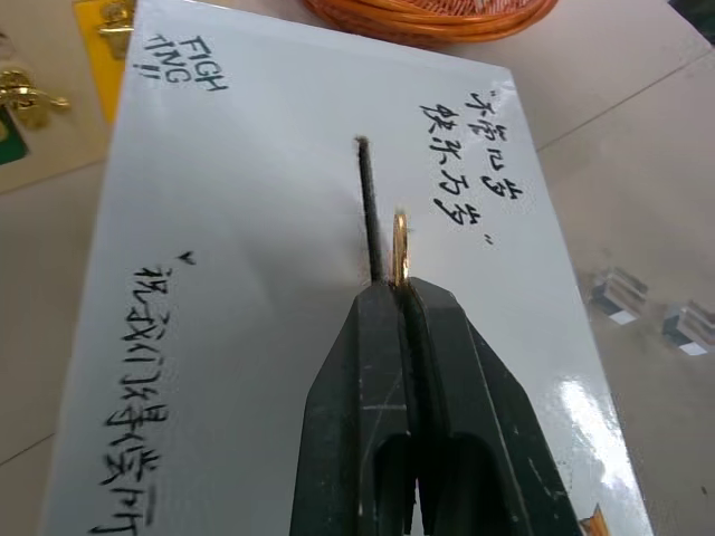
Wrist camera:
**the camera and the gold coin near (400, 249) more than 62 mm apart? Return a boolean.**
true

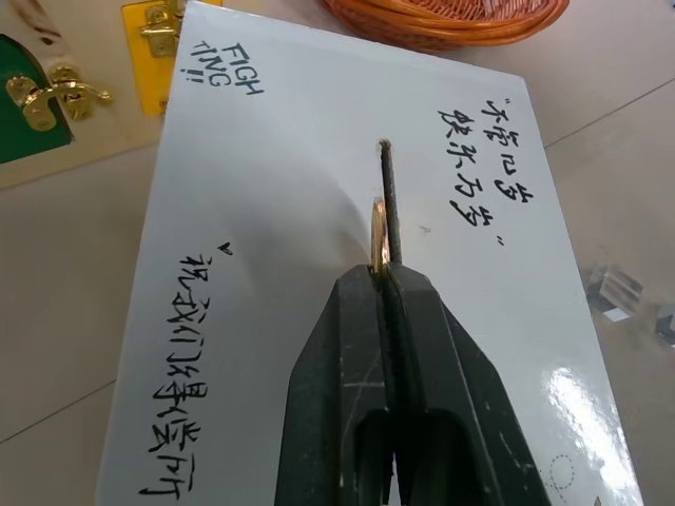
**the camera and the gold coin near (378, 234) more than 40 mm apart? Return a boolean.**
true

